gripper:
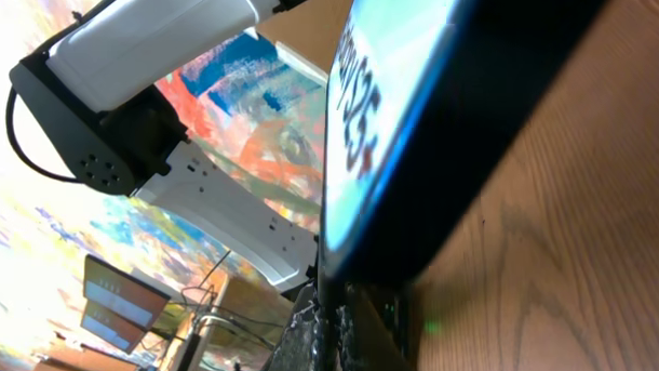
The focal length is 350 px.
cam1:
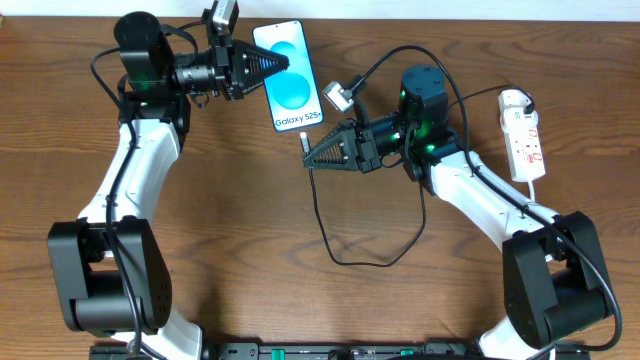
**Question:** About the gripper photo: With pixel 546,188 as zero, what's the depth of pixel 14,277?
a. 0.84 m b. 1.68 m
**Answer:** b.

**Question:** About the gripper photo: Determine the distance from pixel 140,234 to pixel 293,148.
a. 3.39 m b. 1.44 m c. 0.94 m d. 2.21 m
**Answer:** c.

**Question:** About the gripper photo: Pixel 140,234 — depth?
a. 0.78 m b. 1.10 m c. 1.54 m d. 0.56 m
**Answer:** c.

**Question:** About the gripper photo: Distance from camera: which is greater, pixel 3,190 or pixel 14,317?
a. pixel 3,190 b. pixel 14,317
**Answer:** b.

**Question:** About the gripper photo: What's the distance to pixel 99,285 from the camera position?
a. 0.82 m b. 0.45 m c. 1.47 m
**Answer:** c.

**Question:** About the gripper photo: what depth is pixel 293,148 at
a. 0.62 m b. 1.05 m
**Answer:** b.

